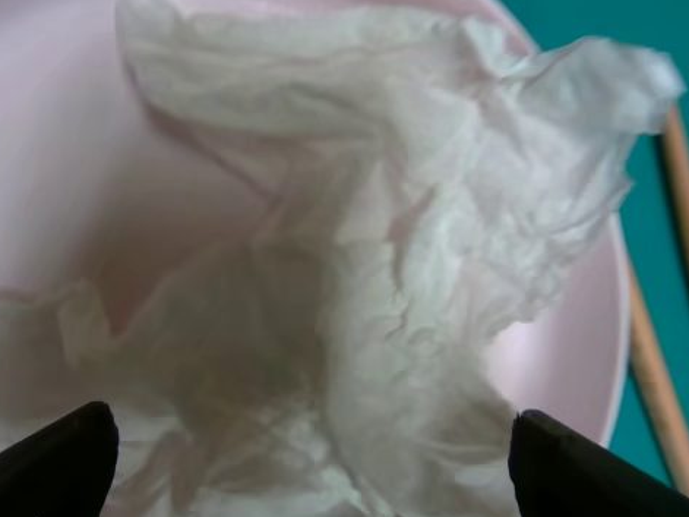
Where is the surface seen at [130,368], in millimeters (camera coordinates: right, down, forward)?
(-50, 26, 108)

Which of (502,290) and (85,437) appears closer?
(85,437)

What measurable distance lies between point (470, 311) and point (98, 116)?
0.094 meters

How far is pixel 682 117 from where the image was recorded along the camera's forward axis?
13.1cm

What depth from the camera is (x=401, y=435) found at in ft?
0.379

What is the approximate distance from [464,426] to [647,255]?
0.230 feet

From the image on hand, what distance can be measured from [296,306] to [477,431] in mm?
55

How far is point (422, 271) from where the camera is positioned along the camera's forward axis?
0.112 m

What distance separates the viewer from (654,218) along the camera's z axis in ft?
0.438

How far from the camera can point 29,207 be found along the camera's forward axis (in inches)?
3.85

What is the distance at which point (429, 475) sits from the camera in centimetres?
11.7

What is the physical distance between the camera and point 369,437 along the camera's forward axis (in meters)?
0.115

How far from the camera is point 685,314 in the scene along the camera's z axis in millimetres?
140

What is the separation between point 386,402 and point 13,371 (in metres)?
0.086

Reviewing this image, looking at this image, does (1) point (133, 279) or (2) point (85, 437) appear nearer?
(2) point (85, 437)

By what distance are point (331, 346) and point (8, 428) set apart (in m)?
0.077

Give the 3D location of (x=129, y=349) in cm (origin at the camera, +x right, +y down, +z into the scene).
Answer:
(-5.0, 2.1, 10.7)

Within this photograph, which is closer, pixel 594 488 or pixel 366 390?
pixel 594 488

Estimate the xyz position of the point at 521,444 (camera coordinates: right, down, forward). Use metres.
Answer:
(0.034, 0.036, 0.094)

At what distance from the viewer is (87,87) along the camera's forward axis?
9.4cm

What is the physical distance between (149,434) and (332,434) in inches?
1.74
